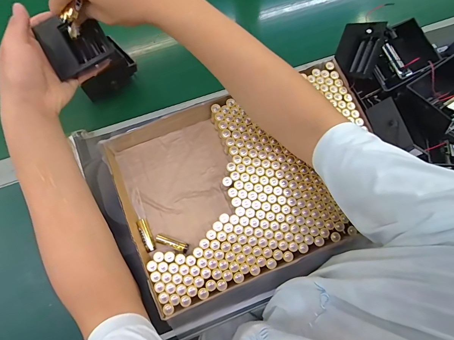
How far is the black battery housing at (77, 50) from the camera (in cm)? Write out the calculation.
Endpoints: (51, 17), (81, 75)
Real size ≈ 8.6 cm
Size in pixels = √((81 − 51)² + (75 − 17)²) = 65 px
Focal length ≈ 300 px
Distance from the camera = focal length × real size ÷ size in pixels = 300 × 8.6 ÷ 65 = 39.7 cm
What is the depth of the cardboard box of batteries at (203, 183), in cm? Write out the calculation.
Endpoints: (100, 208), (365, 117)
Real size ≈ 41.7 cm
Size in pixels = √((365 − 100)² + (208 − 117)²) = 280 px
Distance from the camera = focal length × real size ÷ size in pixels = 300 × 41.7 ÷ 280 = 44.7 cm
